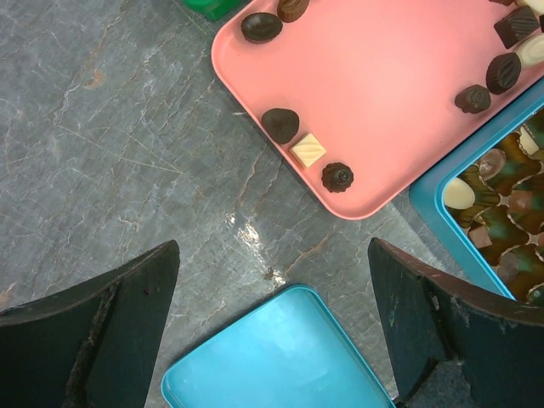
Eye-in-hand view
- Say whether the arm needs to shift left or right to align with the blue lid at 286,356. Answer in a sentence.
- To reach the blue lid at 286,356, the hand has to go right.
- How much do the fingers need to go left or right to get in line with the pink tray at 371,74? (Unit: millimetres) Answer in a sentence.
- Measured left/right from the fingertips, the pink tray at 371,74 sits 91 millimetres right.
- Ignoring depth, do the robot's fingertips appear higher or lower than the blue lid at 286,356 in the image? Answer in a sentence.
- In the image, the robot's fingertips appear higher than the blue lid at 286,356.
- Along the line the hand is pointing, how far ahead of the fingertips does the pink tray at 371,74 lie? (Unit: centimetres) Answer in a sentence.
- Only counting the approach direction, the pink tray at 371,74 is forward of the fingertip plane by 21.4 centimetres.
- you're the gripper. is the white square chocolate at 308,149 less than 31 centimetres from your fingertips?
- yes
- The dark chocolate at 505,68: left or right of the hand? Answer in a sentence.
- Measured against the claw, the dark chocolate at 505,68 lies right.
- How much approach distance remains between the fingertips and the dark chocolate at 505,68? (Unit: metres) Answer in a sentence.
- In the gripper's forward direction, the gap from the tips to the dark chocolate at 505,68 measures 0.205 metres.
